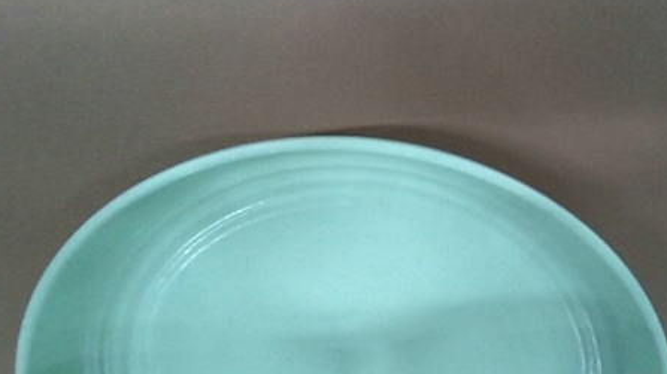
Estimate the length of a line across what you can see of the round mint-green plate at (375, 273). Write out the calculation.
Actual size ≈ 17.5 cm
Opposite edges: (24, 322), (660, 327)
Size in pixels = √((660 − 24)² + (327 − 322)²) = 636 px
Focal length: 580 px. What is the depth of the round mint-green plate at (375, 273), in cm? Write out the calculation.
Distance = focal length × actual size ÷ size in pixels = 580 × 17.5 ÷ 636 = 16.0 cm
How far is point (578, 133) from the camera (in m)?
0.161
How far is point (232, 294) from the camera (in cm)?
17.9
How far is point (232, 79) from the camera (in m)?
0.156
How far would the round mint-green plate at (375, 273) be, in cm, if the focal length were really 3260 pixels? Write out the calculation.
Distance = focal length × actual size ÷ size in pixels = 3260 × 17.5 ÷ 636 = 89.7 cm
